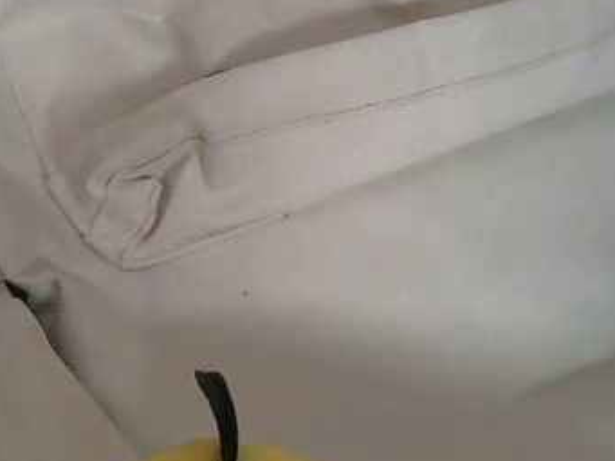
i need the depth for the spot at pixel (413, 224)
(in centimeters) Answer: The depth is 21.1 cm.
